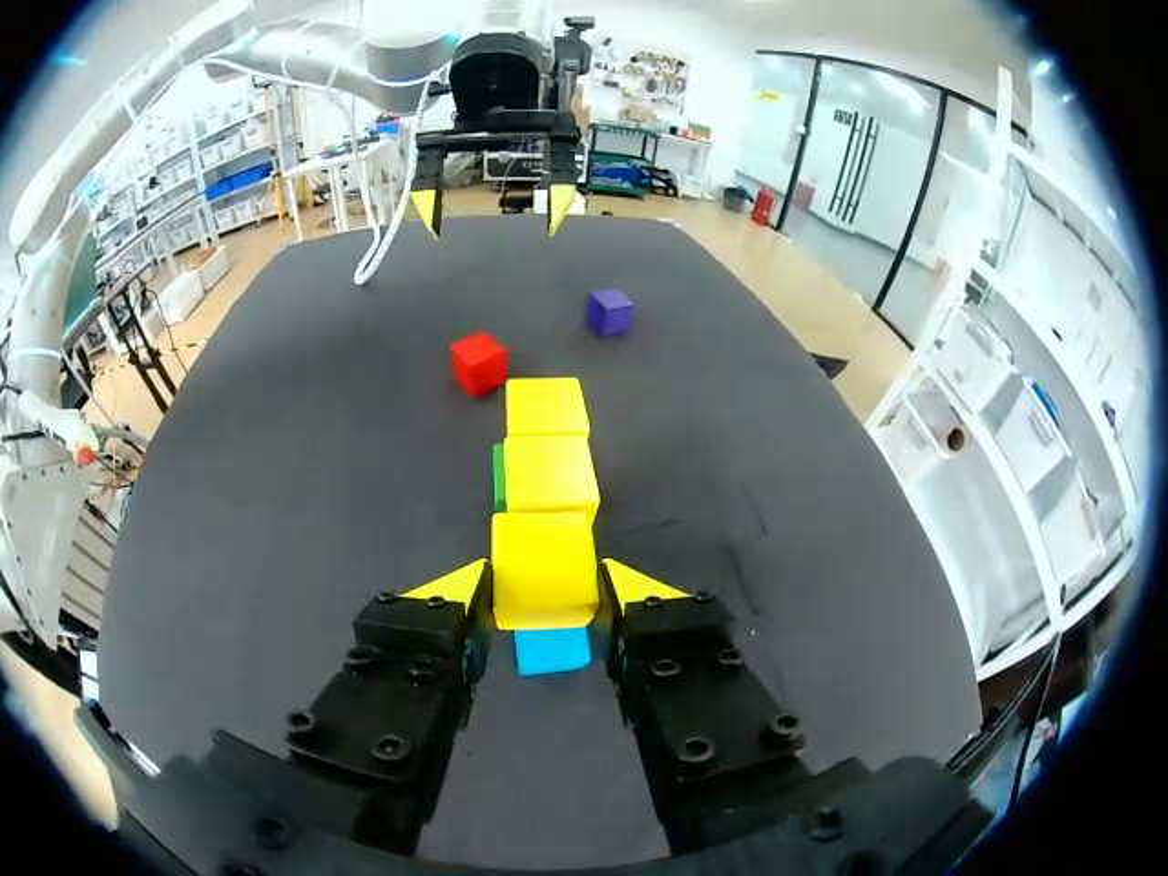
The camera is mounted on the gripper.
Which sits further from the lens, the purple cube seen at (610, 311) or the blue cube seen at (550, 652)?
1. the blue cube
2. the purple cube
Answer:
2
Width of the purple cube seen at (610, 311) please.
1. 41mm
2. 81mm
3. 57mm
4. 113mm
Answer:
1
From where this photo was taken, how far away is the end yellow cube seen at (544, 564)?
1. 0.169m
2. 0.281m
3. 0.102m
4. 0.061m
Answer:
3
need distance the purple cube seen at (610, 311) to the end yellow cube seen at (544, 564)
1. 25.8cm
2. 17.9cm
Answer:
1
